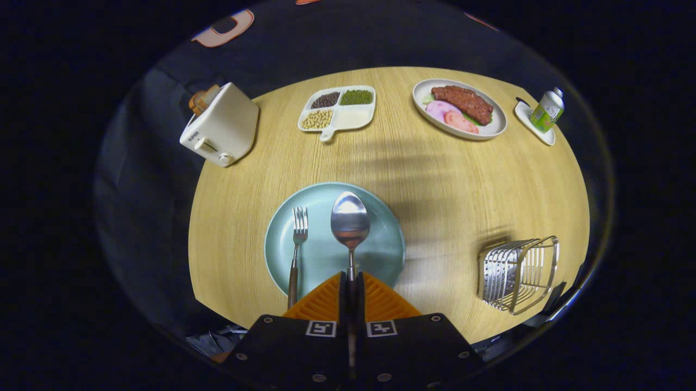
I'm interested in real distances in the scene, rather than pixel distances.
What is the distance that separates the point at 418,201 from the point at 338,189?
123mm

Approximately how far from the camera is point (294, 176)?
32.1 centimetres

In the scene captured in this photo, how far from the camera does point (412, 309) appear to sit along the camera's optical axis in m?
0.08

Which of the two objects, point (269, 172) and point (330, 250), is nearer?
point (330, 250)

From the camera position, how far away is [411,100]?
1.050ft

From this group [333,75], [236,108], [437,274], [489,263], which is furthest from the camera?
[333,75]

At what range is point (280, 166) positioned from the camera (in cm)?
33.8

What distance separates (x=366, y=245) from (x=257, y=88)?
2.948ft

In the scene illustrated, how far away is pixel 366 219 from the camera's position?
0.17m

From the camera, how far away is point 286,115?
39.5cm

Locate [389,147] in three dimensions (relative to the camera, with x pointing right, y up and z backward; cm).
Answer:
(6.4, 11.1, -29.4)

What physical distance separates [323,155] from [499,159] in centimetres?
33.7

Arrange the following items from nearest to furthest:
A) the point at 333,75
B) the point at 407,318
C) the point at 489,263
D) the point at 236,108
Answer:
the point at 407,318 < the point at 489,263 < the point at 236,108 < the point at 333,75

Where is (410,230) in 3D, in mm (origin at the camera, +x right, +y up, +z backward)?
(83, -47, -246)

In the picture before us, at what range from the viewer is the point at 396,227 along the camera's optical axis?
228 millimetres

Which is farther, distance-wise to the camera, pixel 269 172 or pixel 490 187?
pixel 269 172

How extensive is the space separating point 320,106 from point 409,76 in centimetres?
27.0

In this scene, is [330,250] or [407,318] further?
[330,250]

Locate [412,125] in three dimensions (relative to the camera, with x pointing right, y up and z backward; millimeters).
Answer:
(115, 170, -298)

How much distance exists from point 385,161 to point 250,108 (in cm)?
43.1

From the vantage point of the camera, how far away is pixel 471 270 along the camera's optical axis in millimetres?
204

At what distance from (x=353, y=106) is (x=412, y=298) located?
416mm

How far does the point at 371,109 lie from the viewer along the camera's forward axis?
311 millimetres
